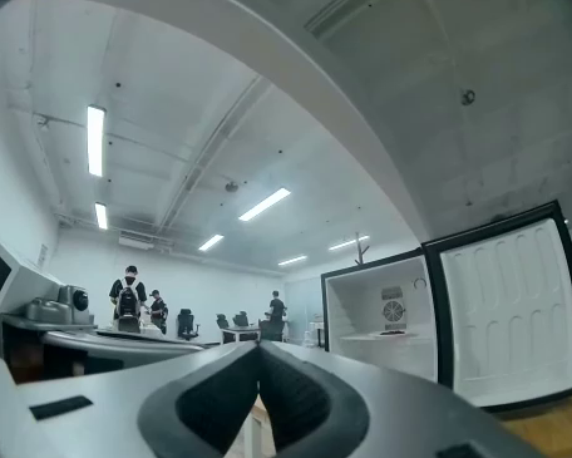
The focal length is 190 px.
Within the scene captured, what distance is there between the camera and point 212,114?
7.167 feet

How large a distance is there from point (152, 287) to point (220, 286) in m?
1.97

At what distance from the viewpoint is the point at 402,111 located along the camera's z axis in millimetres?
2284

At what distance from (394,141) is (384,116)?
51.4 cm

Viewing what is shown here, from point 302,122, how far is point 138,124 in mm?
2301

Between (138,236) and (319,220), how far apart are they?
4.90m

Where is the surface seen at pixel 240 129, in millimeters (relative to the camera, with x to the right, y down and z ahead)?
(-636, -1468, 2598)

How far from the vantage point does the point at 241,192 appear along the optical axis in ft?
12.87

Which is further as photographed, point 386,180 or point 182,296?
point 182,296

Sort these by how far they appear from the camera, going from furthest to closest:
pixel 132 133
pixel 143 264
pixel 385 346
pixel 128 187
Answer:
pixel 143 264, pixel 128 187, pixel 132 133, pixel 385 346

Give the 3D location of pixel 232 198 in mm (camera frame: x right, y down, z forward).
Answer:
(-1172, -686, 4098)

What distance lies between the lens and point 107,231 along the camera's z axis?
3910 mm

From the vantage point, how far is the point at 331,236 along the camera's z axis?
5.96 m

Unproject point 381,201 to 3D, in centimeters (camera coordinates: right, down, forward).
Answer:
(231.6, -68.9, 443.4)

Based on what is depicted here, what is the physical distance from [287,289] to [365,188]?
12.022 feet

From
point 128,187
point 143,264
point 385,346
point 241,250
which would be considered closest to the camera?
point 385,346

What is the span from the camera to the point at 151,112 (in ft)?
6.27

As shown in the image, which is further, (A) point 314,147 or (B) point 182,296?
(B) point 182,296

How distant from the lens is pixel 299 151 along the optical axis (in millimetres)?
3098

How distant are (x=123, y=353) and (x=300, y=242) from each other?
611.1cm

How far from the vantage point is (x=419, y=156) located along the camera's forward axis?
9.606 ft

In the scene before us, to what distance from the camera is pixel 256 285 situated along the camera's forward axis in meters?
5.78

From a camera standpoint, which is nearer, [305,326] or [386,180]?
[386,180]
